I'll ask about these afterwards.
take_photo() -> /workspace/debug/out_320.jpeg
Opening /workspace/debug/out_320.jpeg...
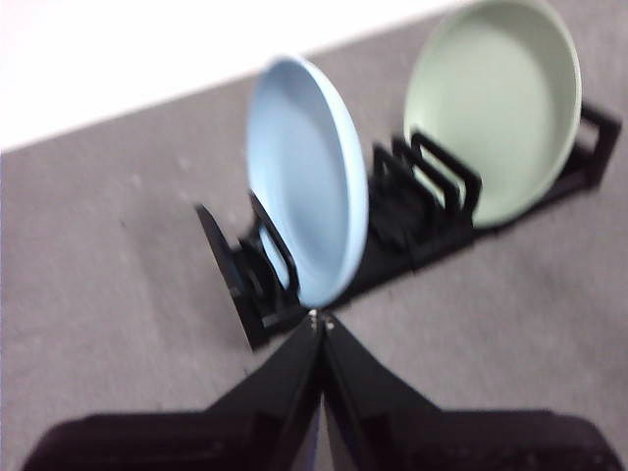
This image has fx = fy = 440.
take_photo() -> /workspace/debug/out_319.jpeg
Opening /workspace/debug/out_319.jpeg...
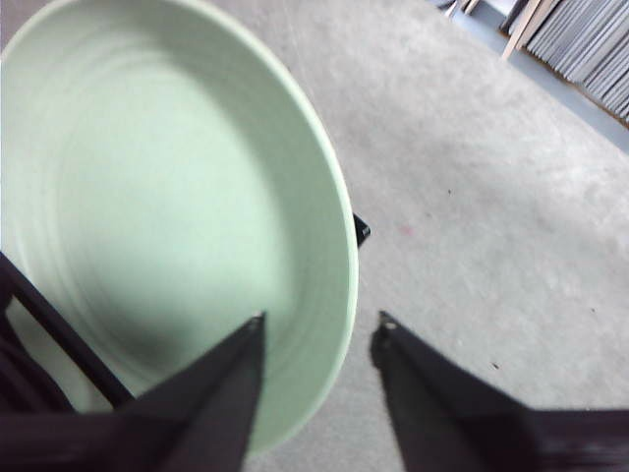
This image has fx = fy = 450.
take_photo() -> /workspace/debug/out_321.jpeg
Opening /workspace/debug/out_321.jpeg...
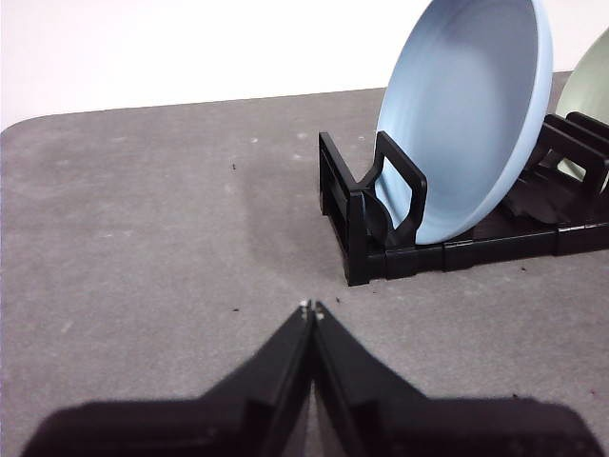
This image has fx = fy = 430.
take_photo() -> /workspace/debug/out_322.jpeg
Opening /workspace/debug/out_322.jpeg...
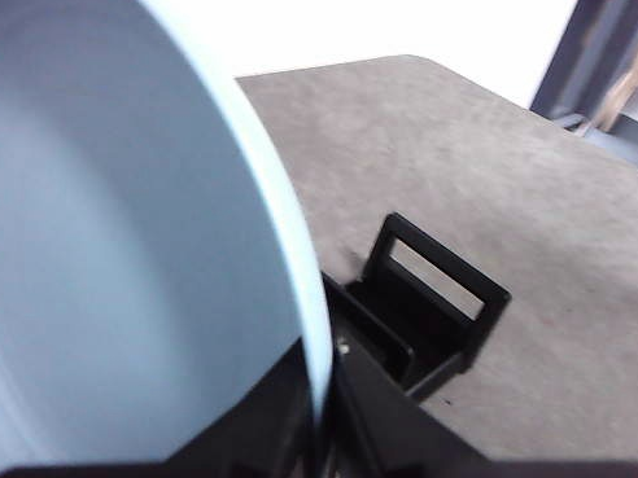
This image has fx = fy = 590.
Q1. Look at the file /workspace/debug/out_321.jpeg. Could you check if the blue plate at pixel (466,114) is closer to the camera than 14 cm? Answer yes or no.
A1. No

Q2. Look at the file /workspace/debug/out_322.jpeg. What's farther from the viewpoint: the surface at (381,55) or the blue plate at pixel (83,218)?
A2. The surface at (381,55)

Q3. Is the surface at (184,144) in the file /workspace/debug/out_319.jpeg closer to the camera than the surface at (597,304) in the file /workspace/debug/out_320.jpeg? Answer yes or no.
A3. Yes

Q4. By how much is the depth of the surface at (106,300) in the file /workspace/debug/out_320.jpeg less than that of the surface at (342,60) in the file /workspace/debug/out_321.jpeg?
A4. 29 cm

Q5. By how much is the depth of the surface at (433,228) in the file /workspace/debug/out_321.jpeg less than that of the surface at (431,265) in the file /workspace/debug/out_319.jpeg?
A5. 8 cm

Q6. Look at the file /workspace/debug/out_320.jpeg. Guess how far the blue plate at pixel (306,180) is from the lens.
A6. 40 cm

